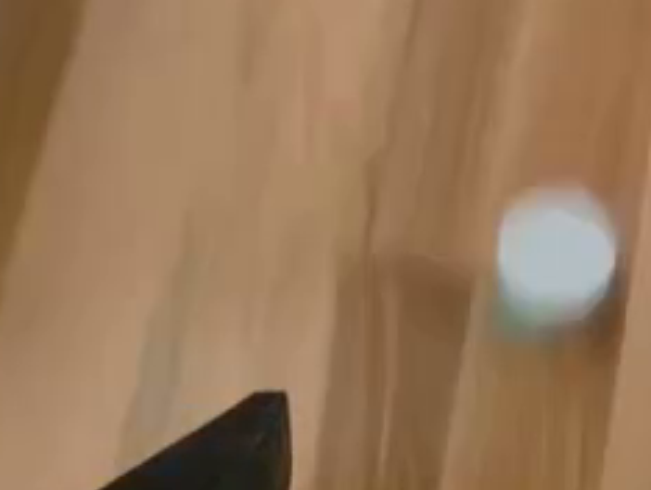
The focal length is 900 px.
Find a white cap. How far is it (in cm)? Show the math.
Position in the image: (555, 240)
Endpoints: (496, 258), (616, 258)
Size in the image = 616 - 496 = 120 px
Physical size ≈ 2.7 cm
Depth = focal length · physical size / size in the image = 900 · 2.7 / 120 = 20.2 cm
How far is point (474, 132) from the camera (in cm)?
26.9
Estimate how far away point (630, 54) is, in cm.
27.5
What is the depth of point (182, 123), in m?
0.268
